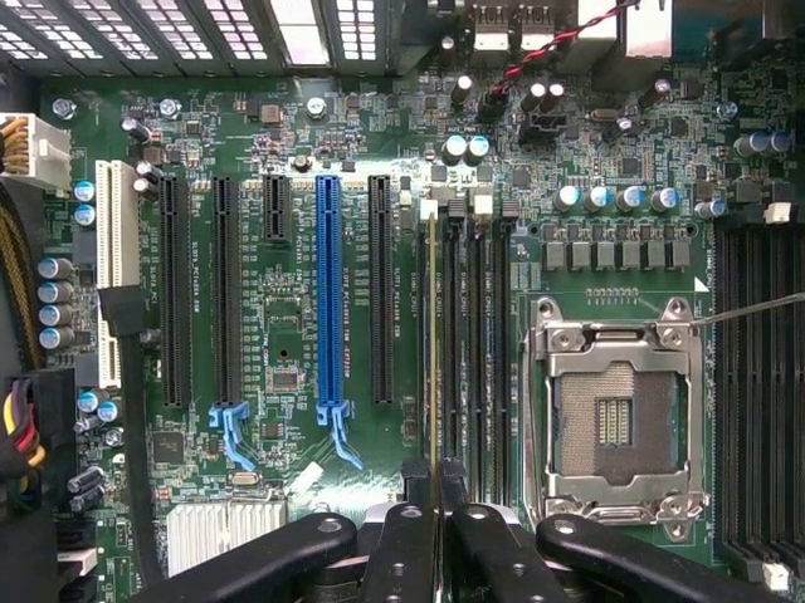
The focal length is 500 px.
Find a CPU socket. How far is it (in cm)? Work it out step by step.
Location: (621, 420)
Edge pixels: (614, 322), (620, 524)
Apparent size = √((620 − 614)² + (524 − 322)²) = 202 px
Physical size ≈ 8.3 cm
Depth = focal length × physical size / apparent size = 500 × 8.3 / 202 = 20.5 cm
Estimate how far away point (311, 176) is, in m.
0.20
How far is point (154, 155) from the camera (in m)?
0.20
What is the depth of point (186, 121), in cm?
19.9
